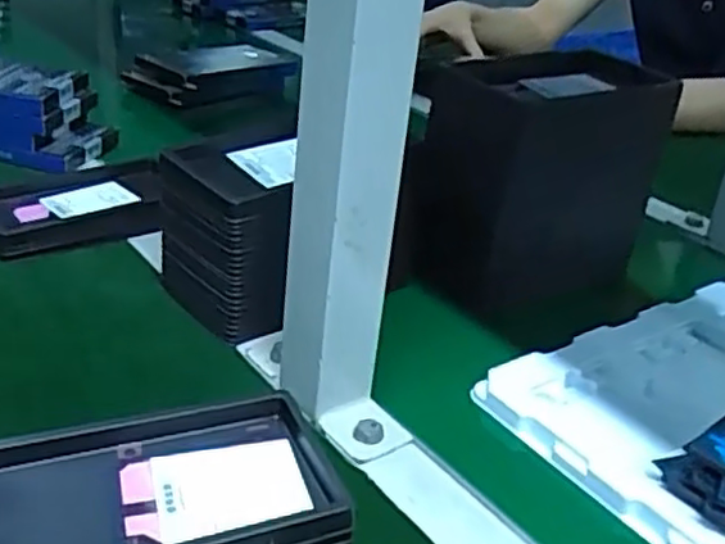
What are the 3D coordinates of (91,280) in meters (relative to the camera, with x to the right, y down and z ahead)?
(-0.196, 0.006, 0.593)

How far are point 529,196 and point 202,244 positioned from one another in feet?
0.745

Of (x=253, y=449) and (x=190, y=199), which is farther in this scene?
(x=190, y=199)

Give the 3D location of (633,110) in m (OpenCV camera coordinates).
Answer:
(0.186, -0.111, 0.582)

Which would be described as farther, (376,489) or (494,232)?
(494,232)

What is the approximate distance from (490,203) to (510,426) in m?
0.165

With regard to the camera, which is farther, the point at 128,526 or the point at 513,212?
the point at 513,212

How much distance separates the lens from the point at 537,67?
643 millimetres

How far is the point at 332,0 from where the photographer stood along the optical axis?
1.240 feet

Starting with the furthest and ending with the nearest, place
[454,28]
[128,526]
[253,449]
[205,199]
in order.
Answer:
1. [454,28]
2. [205,199]
3. [253,449]
4. [128,526]

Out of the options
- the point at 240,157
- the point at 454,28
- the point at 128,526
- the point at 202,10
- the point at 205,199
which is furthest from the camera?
the point at 202,10

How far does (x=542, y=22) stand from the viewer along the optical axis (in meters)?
1.326

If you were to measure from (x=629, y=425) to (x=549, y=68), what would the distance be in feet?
0.910

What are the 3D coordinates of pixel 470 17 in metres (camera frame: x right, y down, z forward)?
(0.154, -0.364, 1.192)

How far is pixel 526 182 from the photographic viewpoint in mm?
580

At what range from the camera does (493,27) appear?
1218 millimetres

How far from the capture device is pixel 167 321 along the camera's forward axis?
55.4 cm

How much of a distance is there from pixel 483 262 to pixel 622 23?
3.077 feet

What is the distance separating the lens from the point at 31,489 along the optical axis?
0.380 metres

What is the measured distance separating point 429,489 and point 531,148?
0.248 metres

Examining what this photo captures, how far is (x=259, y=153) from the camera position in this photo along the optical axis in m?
0.596

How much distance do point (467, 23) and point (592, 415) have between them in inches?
31.80

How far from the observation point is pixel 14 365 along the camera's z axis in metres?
0.490
